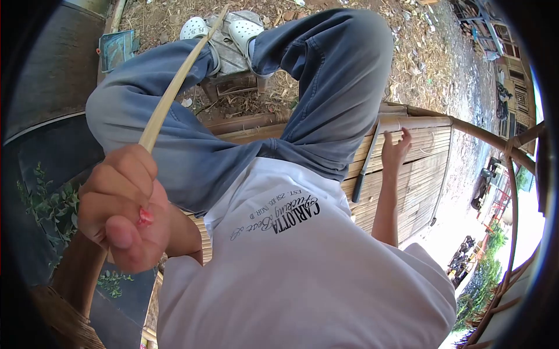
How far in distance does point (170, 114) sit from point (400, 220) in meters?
1.010

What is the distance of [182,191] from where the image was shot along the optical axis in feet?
0.885

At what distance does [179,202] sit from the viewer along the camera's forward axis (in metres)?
0.276

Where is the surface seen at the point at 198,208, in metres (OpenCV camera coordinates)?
(-0.145, 0.068, 0.304)

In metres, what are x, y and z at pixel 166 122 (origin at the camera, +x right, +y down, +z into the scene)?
(-0.183, -0.082, 0.247)

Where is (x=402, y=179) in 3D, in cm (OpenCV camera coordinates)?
(54.5, 3.2, 63.7)

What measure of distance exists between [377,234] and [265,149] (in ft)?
1.057

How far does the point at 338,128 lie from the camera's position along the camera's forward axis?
27.3 cm

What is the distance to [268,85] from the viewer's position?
0.997m

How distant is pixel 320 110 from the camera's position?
26.6 centimetres

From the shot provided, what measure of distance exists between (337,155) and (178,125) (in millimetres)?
283

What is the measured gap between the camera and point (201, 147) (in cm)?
28.0

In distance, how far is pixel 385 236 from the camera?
0.341 m

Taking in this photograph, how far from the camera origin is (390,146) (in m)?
0.352

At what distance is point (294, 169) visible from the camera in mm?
339
